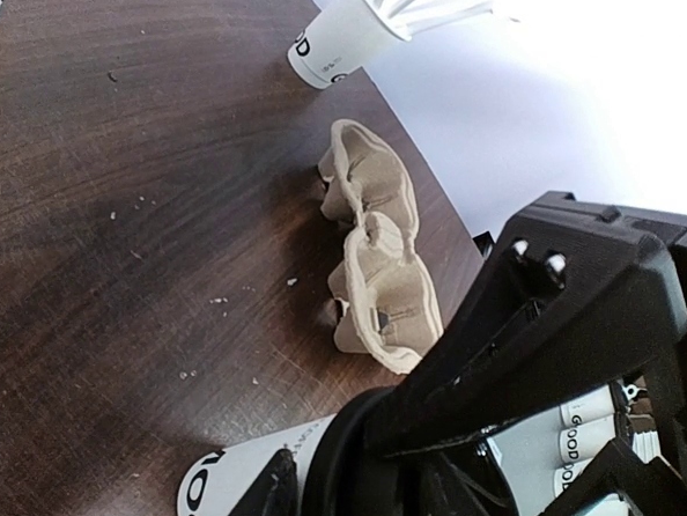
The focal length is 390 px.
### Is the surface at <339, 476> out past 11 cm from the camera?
no

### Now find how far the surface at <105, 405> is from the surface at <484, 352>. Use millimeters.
156 mm

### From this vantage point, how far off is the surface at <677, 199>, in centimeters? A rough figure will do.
46 cm

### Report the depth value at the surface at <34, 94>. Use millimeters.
159 mm

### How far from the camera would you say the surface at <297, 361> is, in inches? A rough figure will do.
9 in

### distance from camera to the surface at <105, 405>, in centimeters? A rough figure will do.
14 cm

